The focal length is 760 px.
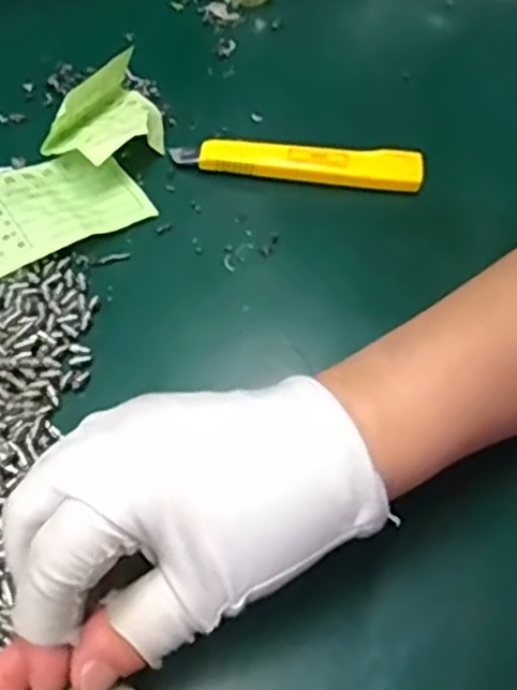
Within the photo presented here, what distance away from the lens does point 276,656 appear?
27.8 centimetres

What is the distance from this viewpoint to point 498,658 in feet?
0.938

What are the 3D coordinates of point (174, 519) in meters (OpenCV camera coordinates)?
(-0.025, 0.050, 0.216)

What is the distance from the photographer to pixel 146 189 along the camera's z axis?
1.306 ft

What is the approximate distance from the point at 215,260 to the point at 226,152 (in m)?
0.061

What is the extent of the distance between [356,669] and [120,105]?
304mm

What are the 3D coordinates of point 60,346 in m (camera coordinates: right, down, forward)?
(-0.091, 0.001, 0.341)

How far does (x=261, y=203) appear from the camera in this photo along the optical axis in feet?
1.293

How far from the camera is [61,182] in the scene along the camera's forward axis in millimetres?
394

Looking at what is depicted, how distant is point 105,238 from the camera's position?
14.76 inches

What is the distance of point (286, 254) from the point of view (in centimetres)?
38.3

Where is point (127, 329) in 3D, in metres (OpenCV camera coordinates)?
(-0.063, -0.007, 0.355)

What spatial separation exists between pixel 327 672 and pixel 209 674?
0.043m

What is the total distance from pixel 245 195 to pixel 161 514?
220mm

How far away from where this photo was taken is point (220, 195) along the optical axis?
0.396m

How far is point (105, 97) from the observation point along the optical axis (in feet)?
1.361
